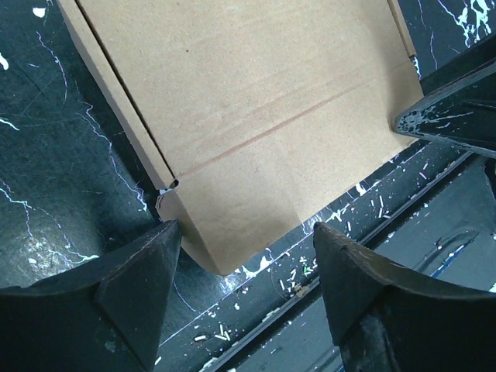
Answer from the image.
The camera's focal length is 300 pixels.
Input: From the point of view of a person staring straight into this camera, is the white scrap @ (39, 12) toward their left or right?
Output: right
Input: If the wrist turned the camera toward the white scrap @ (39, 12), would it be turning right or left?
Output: left
